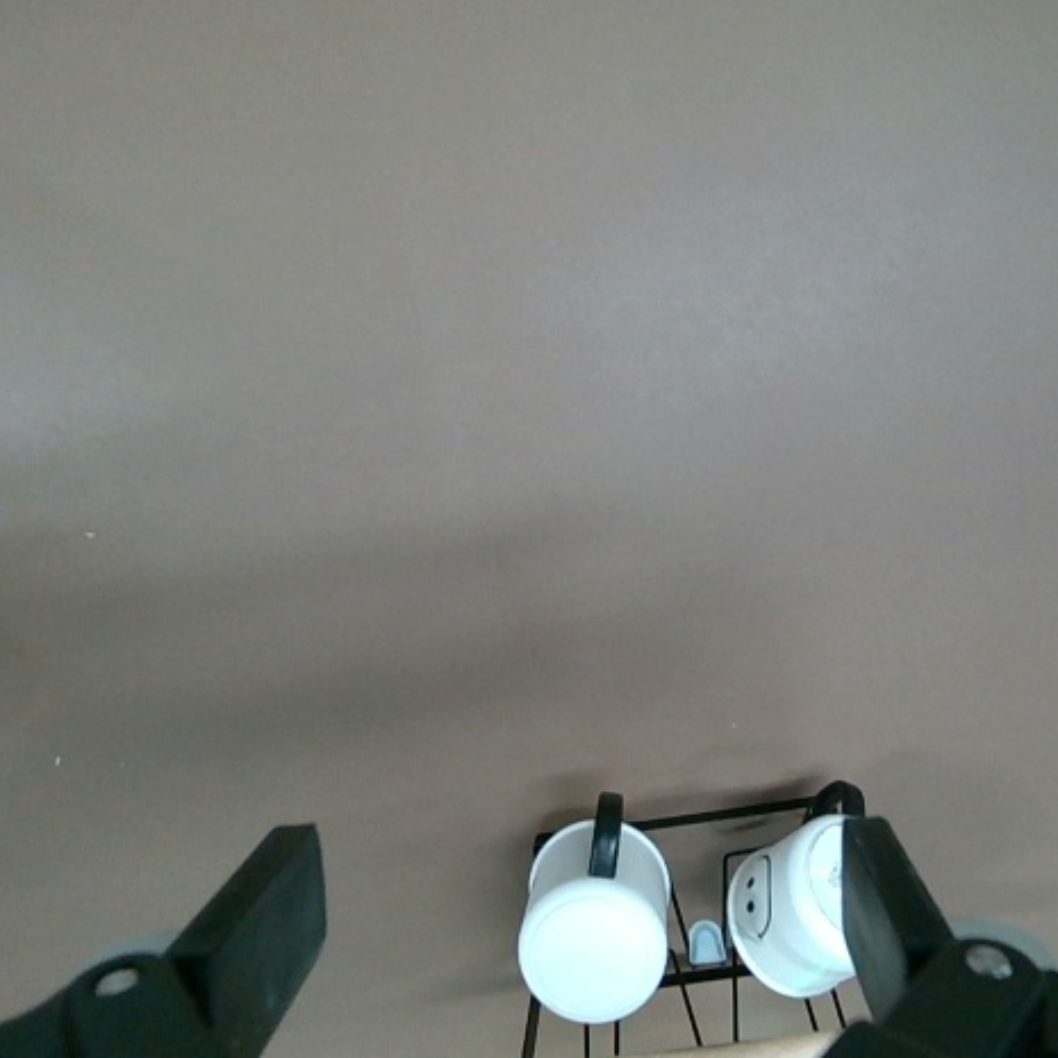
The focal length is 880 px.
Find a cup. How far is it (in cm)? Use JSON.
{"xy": [594, 931], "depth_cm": 50.4}
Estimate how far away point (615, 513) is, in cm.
62.0
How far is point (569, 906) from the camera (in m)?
0.51
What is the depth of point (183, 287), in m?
0.59
